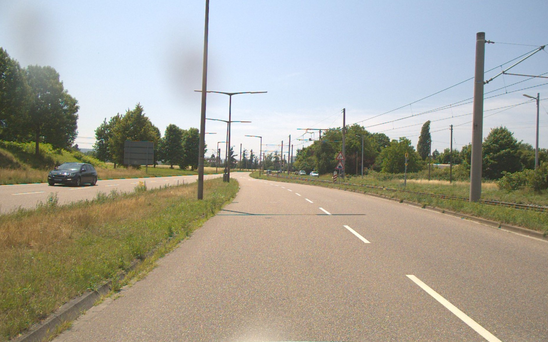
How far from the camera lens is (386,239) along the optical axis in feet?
32.9

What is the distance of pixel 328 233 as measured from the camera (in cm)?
1093

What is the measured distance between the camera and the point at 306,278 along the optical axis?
6525 millimetres

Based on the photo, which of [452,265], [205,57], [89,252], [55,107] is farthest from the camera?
[55,107]

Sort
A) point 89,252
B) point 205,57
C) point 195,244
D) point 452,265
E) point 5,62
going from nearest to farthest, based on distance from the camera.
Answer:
point 89,252
point 452,265
point 195,244
point 205,57
point 5,62

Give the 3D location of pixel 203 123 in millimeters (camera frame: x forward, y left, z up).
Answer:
(19405, 2894, 1862)

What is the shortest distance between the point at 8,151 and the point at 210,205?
138 feet

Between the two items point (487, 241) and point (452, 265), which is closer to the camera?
point (452, 265)

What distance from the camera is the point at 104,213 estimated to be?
1132 cm

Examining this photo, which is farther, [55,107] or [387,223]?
[55,107]

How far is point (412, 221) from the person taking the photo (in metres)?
13.5

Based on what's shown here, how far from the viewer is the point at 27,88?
45.4 m

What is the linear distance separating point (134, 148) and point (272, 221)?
55.7 metres

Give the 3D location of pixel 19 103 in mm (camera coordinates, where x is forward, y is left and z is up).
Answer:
(44904, 24098, 6141)

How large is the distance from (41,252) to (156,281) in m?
1.91

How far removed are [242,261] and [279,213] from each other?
8270 mm

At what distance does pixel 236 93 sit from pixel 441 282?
42461mm

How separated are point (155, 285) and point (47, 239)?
3.00 metres

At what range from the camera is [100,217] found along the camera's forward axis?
35.9ft

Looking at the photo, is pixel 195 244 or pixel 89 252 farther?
pixel 195 244

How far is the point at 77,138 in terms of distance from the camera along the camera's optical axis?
56.3 meters

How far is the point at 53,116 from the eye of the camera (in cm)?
5228

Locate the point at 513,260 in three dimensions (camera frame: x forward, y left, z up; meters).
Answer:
(7.93, -4.04, -1.44)
